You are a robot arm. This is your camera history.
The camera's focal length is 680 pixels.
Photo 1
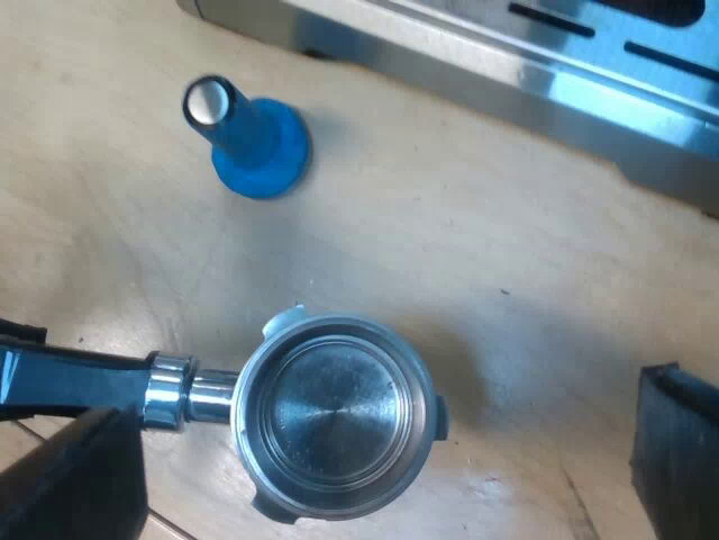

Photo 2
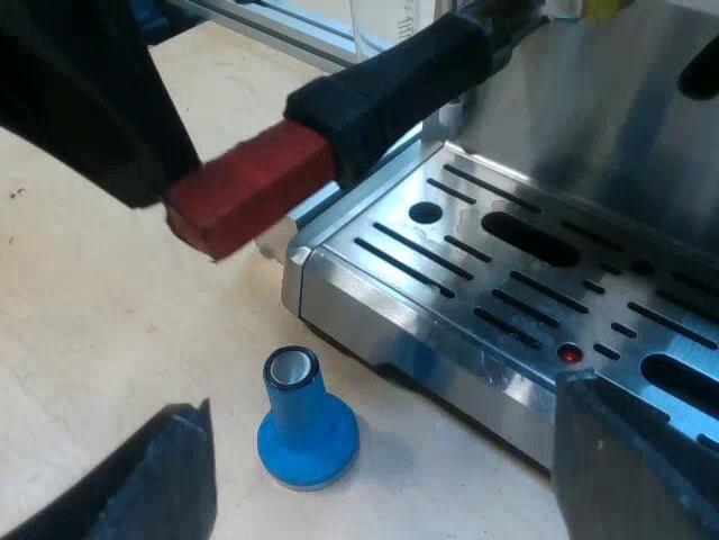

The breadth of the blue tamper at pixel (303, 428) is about 5 cm.
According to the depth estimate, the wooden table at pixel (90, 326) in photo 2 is 42 cm from the camera.
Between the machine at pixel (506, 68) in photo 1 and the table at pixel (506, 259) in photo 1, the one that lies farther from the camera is the table.
